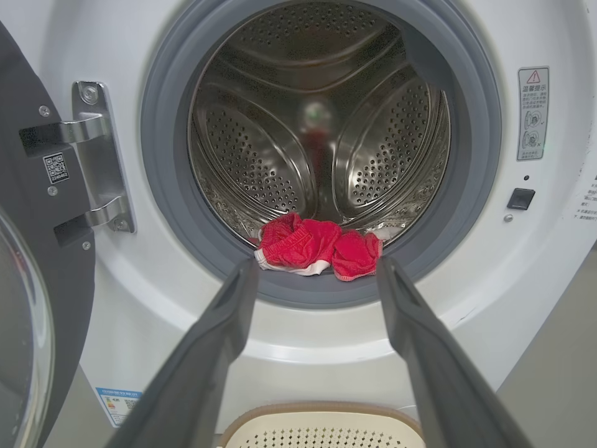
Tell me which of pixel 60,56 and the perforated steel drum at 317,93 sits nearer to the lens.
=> Pixel 60,56.
